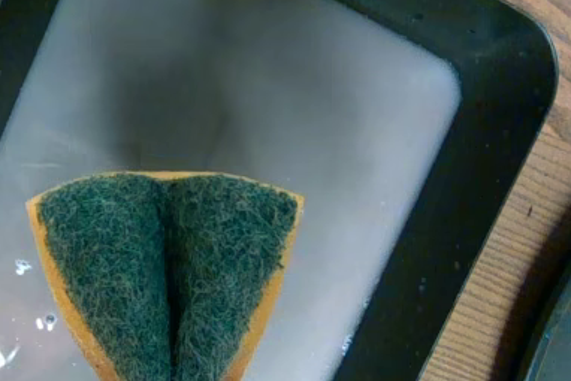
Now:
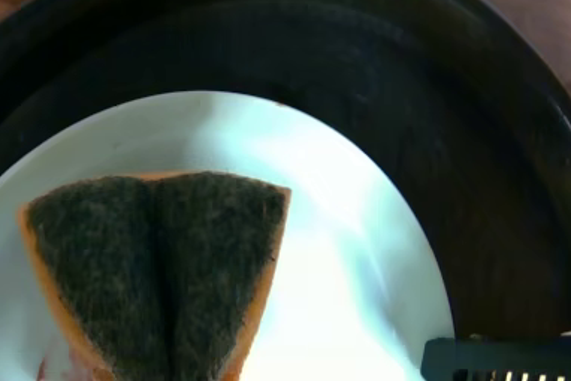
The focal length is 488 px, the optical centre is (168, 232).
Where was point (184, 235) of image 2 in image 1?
moved
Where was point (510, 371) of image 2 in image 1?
out of view
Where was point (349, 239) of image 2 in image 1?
out of view
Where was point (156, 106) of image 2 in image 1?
out of view
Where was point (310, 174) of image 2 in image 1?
out of view
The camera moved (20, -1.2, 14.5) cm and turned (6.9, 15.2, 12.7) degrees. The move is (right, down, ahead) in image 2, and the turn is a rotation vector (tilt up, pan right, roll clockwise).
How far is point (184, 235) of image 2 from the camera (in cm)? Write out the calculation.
Same point in image 1: it moved, so can't triangulate
Depth ≈ 9.4 cm
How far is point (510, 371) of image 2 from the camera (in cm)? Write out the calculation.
Same point in image 1: out of view, so can't triangulate
Depth ≈ 15.3 cm
